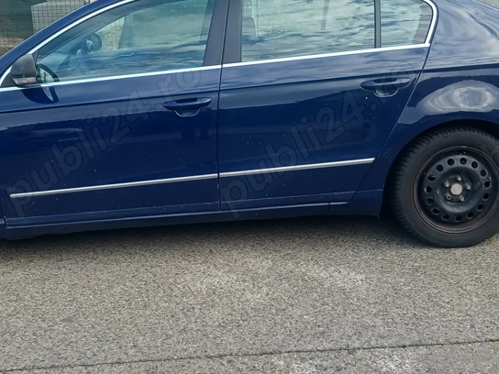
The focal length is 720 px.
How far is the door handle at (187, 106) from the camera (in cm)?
339.2
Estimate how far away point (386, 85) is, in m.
3.35
